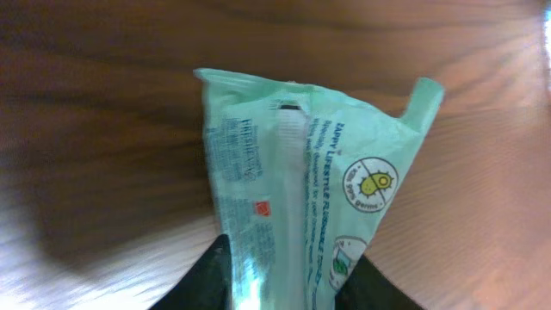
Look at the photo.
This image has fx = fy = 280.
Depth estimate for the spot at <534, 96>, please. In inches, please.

11.4 in

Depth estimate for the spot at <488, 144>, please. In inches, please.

9.6 in

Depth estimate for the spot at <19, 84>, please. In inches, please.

3.1 in

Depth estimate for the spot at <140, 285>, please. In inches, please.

4.0 in

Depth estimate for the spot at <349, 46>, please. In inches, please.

5.7 in

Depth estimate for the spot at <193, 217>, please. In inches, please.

4.3 in

